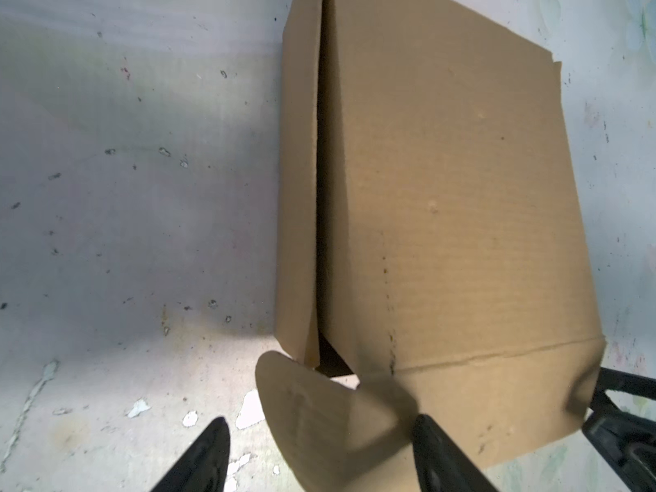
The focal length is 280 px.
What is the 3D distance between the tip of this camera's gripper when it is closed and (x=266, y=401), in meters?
0.030

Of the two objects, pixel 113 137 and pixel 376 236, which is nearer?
pixel 376 236

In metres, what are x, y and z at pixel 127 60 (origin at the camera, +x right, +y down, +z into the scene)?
(-0.092, -0.079, 0.130)

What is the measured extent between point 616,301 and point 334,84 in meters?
0.391

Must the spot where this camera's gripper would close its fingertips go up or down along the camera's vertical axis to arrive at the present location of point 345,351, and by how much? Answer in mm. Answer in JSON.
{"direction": "up", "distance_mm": 25}

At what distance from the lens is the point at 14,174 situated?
0.362 ft

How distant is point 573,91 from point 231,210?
341mm

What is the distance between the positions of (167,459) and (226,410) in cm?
3.3

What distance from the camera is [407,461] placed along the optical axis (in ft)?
0.309

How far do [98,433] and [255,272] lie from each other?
96 millimetres

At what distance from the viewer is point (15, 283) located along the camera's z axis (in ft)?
0.352

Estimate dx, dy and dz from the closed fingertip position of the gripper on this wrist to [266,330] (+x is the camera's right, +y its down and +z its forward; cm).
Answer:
(-3.0, -1.5, 5.8)

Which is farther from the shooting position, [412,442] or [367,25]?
[367,25]

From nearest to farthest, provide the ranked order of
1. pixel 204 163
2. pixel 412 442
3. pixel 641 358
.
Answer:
pixel 412 442, pixel 204 163, pixel 641 358

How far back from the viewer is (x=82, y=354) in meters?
0.114

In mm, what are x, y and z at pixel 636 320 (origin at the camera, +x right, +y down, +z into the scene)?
(359, 82, 330)

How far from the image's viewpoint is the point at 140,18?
13.4cm

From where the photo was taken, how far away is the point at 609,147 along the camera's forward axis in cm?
31.2

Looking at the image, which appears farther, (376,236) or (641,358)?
(641,358)

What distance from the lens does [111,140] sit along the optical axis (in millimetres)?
125

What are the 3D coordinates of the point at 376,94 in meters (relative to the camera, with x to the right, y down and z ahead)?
(0.018, -0.054, 0.111)

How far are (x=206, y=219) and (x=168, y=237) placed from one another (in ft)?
0.063

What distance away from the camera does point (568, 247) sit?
0.146m

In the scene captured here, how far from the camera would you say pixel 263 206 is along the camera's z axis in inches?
5.95

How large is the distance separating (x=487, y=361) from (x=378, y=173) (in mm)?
80

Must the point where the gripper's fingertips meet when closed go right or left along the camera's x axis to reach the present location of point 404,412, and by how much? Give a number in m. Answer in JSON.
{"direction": "right", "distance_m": 0.030}

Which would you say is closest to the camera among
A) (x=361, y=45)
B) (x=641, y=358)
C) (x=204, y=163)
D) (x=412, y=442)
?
(x=412, y=442)
